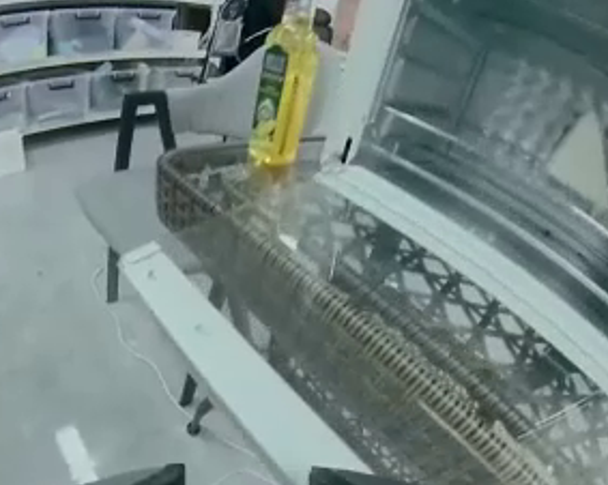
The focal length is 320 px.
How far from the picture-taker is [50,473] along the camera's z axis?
1.569 feet

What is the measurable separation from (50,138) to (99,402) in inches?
96.20

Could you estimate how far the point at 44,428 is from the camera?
0.558 metres

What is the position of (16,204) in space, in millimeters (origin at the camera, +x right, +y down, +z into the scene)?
(-1468, -273, 1325)

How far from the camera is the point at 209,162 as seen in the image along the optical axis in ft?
1.209

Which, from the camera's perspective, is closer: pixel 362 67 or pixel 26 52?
pixel 362 67

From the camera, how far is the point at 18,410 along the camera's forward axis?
563mm

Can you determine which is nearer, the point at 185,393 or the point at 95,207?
the point at 95,207

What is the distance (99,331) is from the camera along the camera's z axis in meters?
0.854

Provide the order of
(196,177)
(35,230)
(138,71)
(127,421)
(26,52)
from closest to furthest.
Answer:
1. (196,177)
2. (127,421)
3. (35,230)
4. (26,52)
5. (138,71)

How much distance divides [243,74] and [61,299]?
3.028 ft

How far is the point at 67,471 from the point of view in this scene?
19.61 inches

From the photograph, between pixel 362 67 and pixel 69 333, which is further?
pixel 69 333

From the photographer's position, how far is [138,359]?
0.812 m

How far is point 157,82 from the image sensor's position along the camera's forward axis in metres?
2.486

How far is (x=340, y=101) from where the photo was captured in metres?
0.311

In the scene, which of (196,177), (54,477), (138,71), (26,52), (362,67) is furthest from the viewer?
(138,71)

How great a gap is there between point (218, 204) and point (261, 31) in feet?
6.444

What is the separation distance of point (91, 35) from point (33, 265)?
183.2cm

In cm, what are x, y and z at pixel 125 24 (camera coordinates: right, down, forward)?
(-121.7, -168.0, 204.7)

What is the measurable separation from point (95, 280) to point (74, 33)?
6.320 feet

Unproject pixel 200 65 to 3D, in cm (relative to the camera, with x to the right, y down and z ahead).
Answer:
(-85.2, -160.6, 272.6)

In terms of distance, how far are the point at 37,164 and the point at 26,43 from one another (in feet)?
2.674
